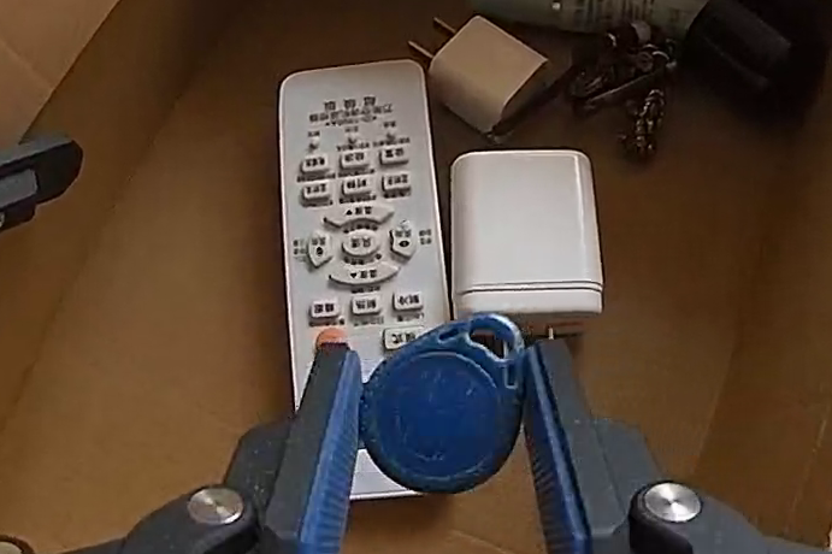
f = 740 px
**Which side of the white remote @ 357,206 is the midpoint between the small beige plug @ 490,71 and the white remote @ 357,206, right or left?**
Right.

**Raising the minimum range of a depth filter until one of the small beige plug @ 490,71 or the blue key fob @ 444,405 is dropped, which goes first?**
The blue key fob.

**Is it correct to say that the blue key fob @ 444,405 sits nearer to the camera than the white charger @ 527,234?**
Yes.

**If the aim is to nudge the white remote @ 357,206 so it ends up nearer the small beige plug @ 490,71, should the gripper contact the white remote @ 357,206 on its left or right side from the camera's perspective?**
Left.

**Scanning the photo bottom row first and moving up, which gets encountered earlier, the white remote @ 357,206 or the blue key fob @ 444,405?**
The blue key fob.

